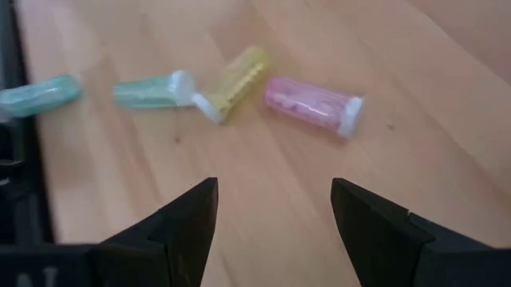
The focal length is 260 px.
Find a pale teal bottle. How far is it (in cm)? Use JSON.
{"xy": [29, 100], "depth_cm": 23.4}
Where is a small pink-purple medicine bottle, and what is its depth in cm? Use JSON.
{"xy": [330, 110], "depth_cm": 16.1}
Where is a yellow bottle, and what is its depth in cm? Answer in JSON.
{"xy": [217, 99], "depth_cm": 18.6}
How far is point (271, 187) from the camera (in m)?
0.176
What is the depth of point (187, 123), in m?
0.207
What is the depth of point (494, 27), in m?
0.173
